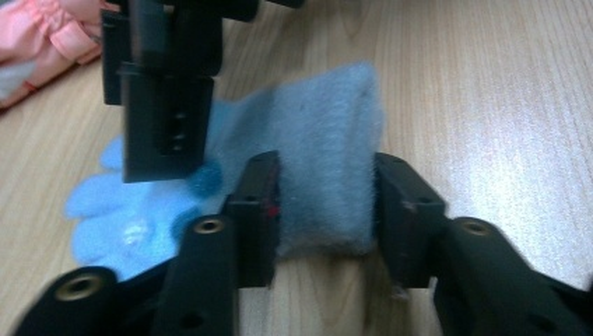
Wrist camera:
Please tell me the depth of the surface at column 365, row 91 as seen from the camera. Answer in millimetres. roughly 100 mm
What's the camera depth reading for the blue glove at column 318, row 174, in millimetres? roughly 88 mm
Is it more than 50 mm from the camera to the surface at column 168, row 16? yep
Guess how far the surface at column 343, row 308 is from the lens. Answer in millimetres. roughly 99 mm
